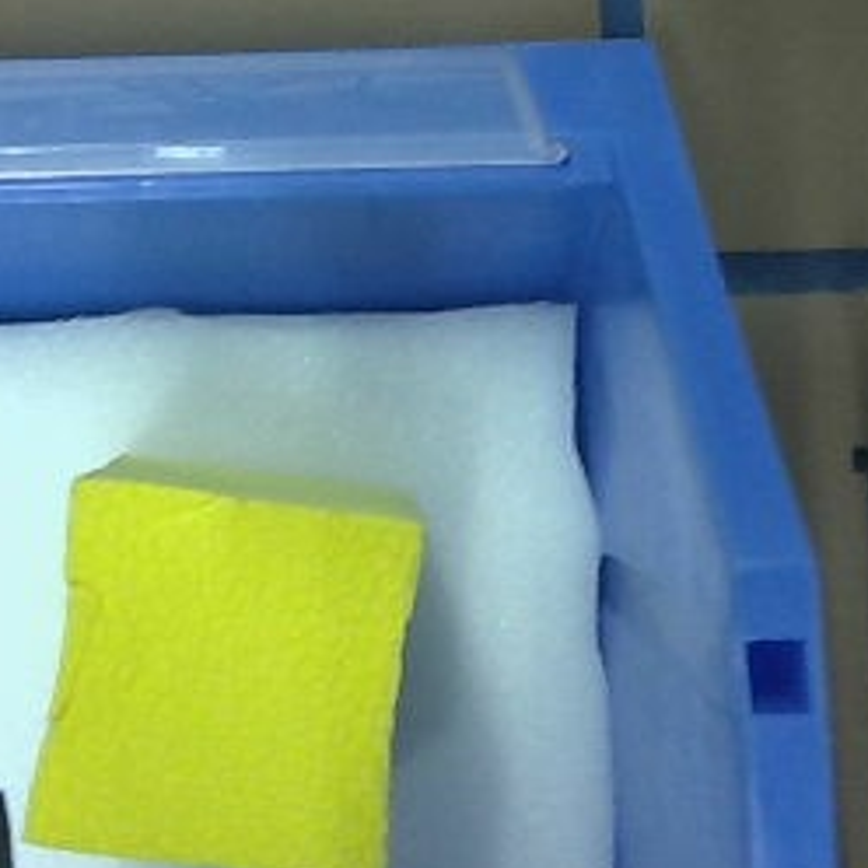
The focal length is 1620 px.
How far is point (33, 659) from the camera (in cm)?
32.7
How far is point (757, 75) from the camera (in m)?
0.370
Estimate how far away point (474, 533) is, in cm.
32.9
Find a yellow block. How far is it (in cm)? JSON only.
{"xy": [229, 677], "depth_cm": 26.5}
